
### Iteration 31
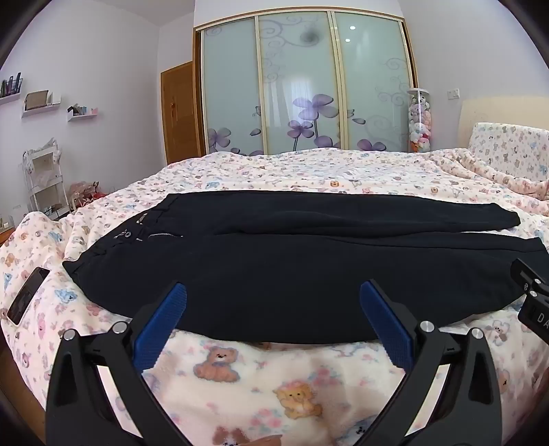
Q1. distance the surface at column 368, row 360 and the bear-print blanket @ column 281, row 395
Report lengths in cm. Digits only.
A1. 6.7

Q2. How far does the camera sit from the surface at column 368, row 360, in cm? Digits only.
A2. 11.9

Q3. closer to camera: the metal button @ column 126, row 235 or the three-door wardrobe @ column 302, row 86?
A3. metal button


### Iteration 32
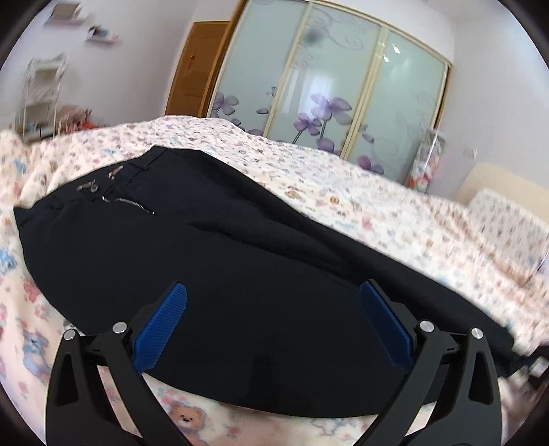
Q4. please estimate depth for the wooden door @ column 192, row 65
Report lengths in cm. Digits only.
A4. 225.6

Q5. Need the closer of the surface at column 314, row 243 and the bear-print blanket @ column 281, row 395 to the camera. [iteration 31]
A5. bear-print blanket @ column 281, row 395


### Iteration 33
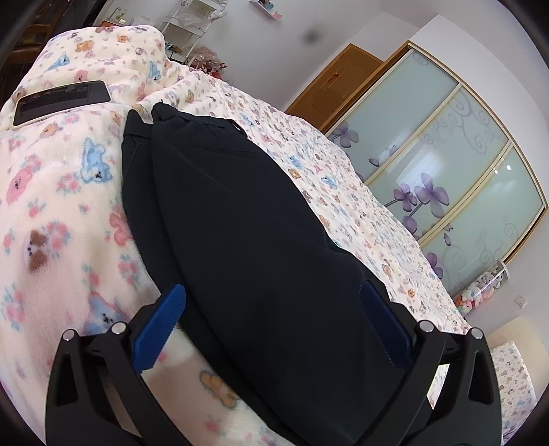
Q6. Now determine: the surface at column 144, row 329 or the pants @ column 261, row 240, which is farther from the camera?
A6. pants @ column 261, row 240


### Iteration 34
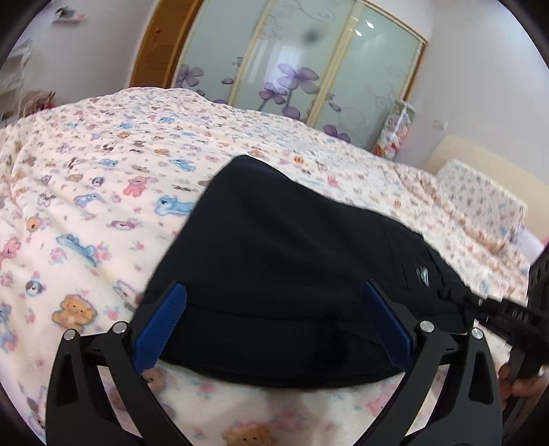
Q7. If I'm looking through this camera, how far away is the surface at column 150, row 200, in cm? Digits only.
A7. 20.3

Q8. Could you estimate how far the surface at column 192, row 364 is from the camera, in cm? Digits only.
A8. 9.4

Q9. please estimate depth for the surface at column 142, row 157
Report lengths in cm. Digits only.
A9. 28.0


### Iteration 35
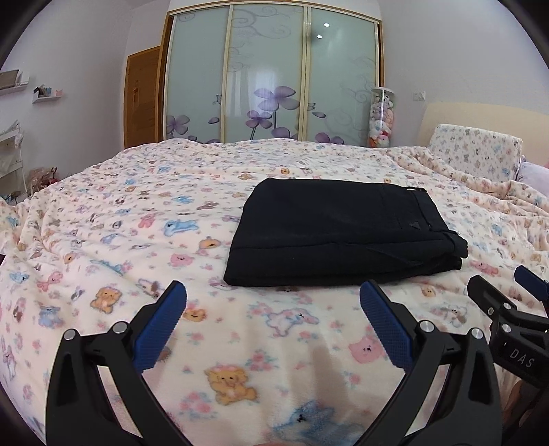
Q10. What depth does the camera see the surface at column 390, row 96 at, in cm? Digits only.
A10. 161.9

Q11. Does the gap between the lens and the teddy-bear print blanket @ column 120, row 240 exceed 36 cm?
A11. No

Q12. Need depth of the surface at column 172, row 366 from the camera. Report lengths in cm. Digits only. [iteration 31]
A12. 11.7

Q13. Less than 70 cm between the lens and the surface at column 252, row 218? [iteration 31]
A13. Yes

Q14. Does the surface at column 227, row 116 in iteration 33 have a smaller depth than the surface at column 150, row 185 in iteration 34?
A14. No

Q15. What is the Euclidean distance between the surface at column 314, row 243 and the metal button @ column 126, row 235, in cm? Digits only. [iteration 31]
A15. 36.0

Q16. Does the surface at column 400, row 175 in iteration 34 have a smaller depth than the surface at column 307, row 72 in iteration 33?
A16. Yes

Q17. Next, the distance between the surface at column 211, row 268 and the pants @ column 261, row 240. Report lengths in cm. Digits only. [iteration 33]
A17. 5.1

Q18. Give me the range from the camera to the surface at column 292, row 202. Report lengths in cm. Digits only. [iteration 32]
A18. 44.6

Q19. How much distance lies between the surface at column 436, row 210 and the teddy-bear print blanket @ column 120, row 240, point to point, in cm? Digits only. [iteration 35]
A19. 49.8

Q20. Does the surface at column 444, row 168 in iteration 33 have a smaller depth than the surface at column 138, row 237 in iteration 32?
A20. No

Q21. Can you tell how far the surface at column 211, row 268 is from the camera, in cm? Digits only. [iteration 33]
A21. 13.7

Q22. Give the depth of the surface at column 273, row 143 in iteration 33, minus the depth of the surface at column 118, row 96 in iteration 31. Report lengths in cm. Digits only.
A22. -131.4

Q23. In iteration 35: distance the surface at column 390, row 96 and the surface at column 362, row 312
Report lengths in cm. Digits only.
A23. 229.0

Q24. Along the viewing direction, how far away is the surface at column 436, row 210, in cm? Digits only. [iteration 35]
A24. 28.1

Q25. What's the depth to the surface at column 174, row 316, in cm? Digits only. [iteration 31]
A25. 8.8

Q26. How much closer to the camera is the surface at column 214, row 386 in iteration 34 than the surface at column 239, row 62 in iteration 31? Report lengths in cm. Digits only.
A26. 173.6

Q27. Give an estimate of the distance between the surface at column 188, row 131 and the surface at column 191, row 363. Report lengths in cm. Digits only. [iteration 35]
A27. 242.6

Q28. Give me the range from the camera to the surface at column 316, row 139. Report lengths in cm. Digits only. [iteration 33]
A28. 83.8

